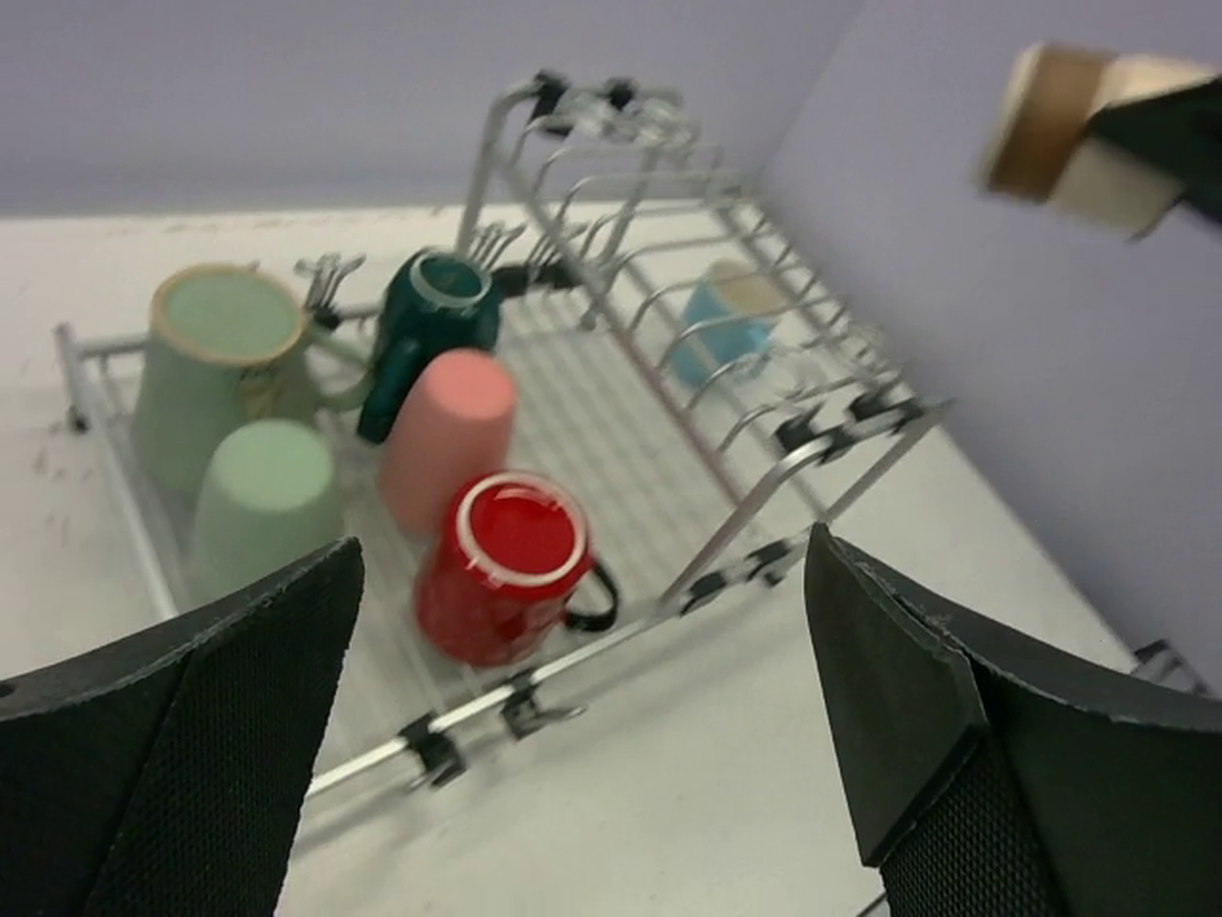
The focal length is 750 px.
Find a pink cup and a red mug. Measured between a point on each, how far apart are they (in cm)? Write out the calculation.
Pink cup: at (451, 430), depth ~ 41.1 cm
Red mug: at (506, 564), depth ~ 38.4 cm
Gap in the image plane ~ 7.8 cm
Depth gap = 41.1 - 38.4 = 2.7 cm
Total distance = sqrt(gap in the image plane**2 + depth gap**2) = sqrt(7.8**2 + 2.7**2) = 8.3 cm
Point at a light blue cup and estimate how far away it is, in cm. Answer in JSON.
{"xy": [732, 297], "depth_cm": 66.4}
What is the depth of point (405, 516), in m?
0.462
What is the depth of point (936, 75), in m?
0.821
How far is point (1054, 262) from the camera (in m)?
0.761
